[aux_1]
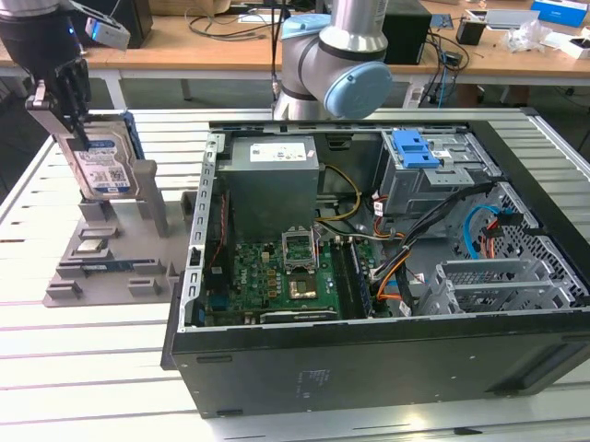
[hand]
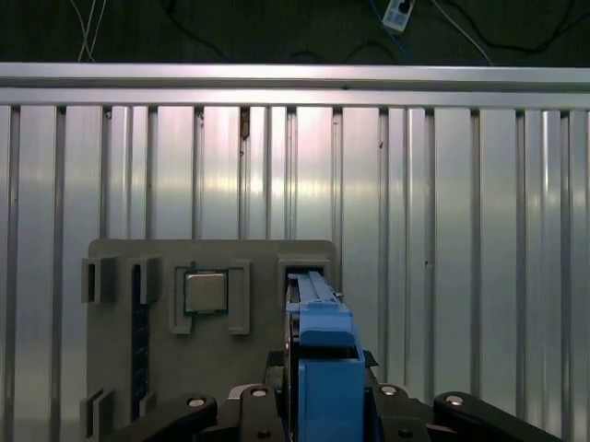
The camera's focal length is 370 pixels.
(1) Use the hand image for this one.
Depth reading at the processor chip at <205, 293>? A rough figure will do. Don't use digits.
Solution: Two hundred ninety-three millimetres
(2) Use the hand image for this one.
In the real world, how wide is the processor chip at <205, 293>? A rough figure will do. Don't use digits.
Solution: Thirty-three millimetres
